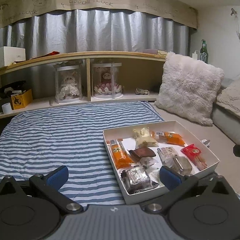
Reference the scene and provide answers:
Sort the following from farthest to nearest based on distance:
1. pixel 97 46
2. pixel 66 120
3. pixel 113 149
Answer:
pixel 97 46 → pixel 66 120 → pixel 113 149

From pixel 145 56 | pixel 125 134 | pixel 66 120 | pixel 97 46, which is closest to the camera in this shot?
pixel 125 134

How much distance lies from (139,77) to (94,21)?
578 mm

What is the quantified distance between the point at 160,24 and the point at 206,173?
116.6 centimetres

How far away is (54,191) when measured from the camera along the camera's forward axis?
6.6cm

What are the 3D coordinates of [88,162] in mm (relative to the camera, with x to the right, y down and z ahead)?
(-95, 128, 391)

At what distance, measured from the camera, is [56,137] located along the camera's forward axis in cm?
47.5

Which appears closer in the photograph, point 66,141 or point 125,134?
point 66,141

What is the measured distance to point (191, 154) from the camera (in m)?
0.403

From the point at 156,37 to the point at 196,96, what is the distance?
690 mm

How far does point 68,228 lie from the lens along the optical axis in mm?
40

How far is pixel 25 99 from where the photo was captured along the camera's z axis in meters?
0.738

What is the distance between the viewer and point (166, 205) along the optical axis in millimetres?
58

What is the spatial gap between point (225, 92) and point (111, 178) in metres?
0.765

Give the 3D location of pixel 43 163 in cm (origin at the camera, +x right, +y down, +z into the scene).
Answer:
(-22.8, 12.7, 35.3)

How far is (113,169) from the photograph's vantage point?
1.176 feet

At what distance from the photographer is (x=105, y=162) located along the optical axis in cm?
40.2

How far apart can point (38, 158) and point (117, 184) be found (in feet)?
0.860

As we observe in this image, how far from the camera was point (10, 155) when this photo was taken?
34.8cm

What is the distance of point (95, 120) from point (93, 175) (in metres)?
0.300

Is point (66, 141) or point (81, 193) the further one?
point (66, 141)

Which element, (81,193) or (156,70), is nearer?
(81,193)

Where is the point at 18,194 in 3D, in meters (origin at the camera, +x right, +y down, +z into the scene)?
(-0.059, 0.041, 0.054)
